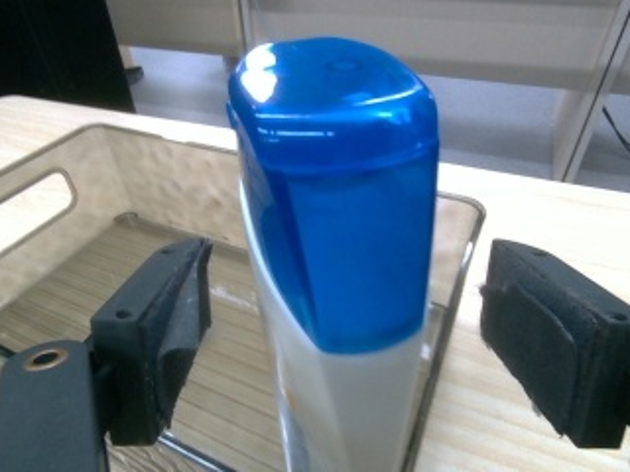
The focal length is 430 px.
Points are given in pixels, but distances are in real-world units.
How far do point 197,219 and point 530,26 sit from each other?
1224 millimetres

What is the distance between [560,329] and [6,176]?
28.2 cm

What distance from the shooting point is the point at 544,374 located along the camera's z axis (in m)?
0.080

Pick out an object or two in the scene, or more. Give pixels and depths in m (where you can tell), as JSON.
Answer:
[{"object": "clear bin", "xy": [18, 177]}, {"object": "bottle", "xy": [337, 197], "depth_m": 0.064}]

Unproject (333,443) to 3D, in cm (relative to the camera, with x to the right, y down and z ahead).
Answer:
(0.4, 4.4, 9.0)

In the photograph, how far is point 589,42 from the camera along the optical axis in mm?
1150

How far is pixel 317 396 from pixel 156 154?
24.4cm

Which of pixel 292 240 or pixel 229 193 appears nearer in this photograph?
pixel 292 240

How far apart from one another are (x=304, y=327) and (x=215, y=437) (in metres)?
0.153

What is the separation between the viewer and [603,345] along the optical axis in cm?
6.8

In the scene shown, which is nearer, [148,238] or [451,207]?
[451,207]

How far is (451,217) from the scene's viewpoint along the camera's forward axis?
22.2 centimetres

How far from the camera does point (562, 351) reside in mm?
76

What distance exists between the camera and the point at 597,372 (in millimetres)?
70

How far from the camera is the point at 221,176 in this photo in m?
0.275

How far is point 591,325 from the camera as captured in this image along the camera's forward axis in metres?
0.070

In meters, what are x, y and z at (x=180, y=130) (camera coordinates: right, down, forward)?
(-0.143, -0.112, 0.450)

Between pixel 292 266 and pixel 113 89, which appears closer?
pixel 292 266
